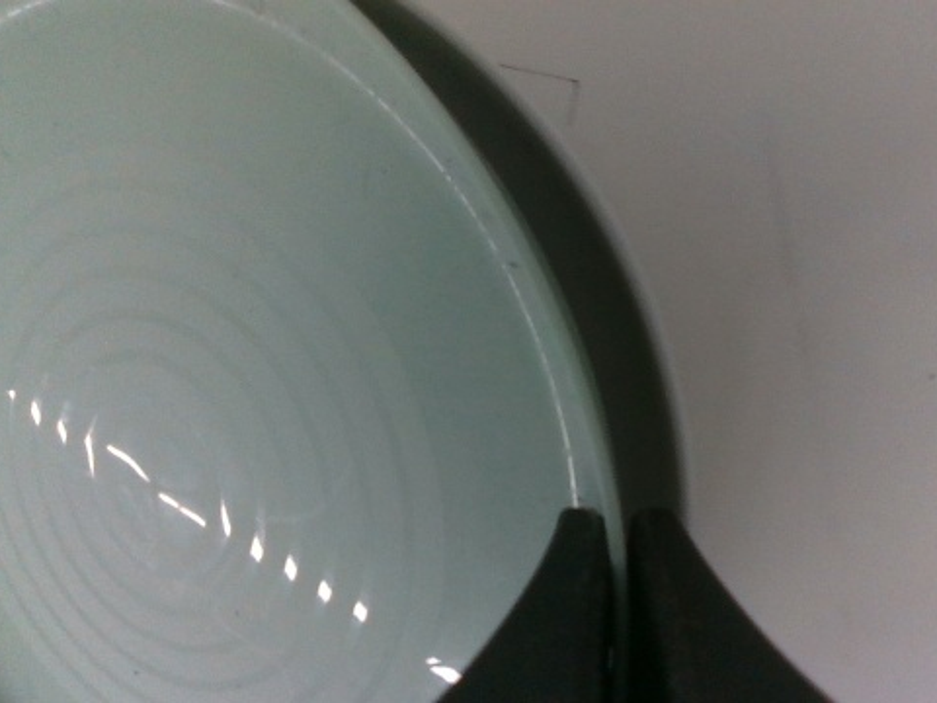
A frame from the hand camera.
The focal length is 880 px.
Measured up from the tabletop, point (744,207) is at 0.0 inches.
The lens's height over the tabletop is 5.9 inches.
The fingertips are 1.6 inches off the tabletop.
